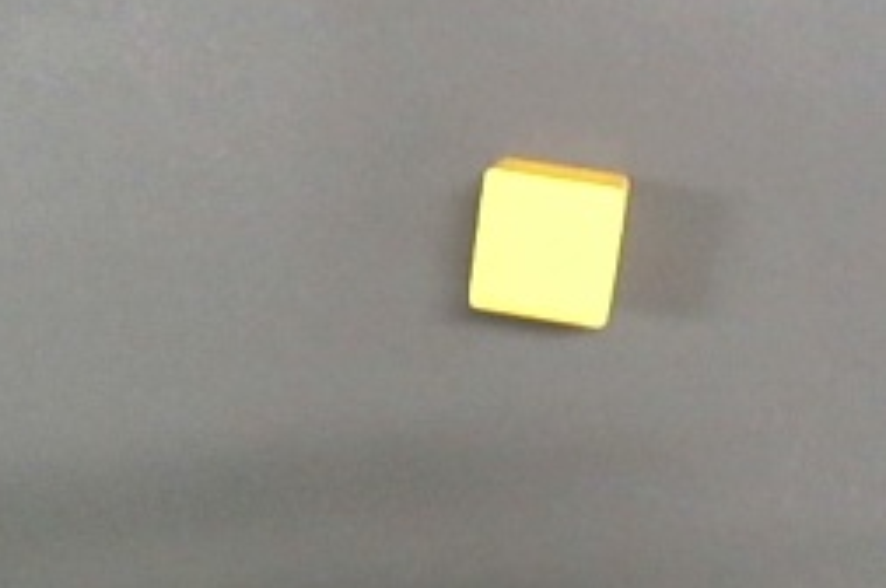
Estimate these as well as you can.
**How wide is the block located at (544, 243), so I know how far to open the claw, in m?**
0.054 m, roughly.

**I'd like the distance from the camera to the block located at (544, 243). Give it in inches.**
18.8 in.

